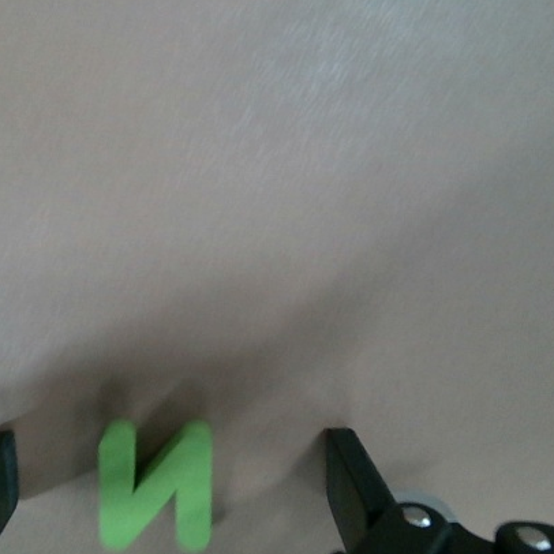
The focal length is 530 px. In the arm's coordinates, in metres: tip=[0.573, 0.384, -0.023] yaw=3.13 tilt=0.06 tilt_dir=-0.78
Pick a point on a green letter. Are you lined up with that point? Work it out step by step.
Green letter: at (179, 472)
Spot straight below the gripper: (170, 441)
Error right in the image ≈ 0.005 m
Error up in the image ≈ 0.002 m
Image right, in the arm's axes = (cos(yaw), sin(yaw)) = (cos(3.13), sin(3.13)) = (-1.000, 0.012)
Image up, in the arm's axes = (-sin(yaw), cos(yaw)) = (-0.012, -1.000)
Move = error right × image right + error up × image up = 0.005 × (-1.000, 0.012) + 0.002 × (-0.012, -1.000) = (-0.005, -0.002) m
Goal = tip + move = (0.573, 0.384) + (-0.005, -0.002) = (0.568, 0.382) m
Length of the move = √((-0.005)² + (-0.002)²) = 0.005 m
Lined up (within 0.02 m)? 0.005 < 0.02, so yes
